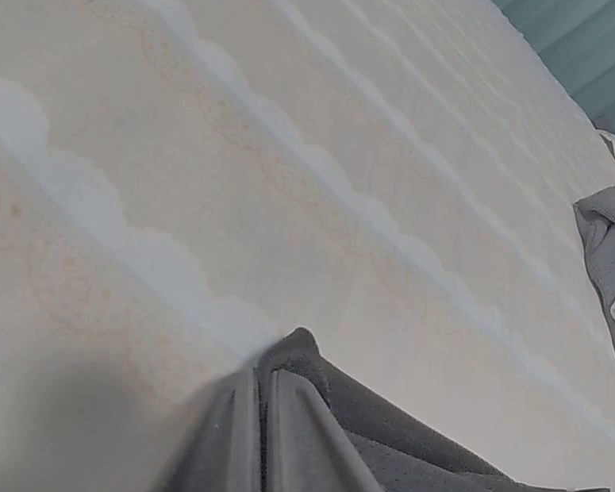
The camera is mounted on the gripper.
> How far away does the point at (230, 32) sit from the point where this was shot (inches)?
~5.9 in
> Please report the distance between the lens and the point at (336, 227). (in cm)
~14.7 cm
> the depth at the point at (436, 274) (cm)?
~17.8 cm
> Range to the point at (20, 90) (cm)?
~8.6 cm
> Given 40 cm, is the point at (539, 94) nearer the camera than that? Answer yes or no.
no
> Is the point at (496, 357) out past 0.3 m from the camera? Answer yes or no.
no
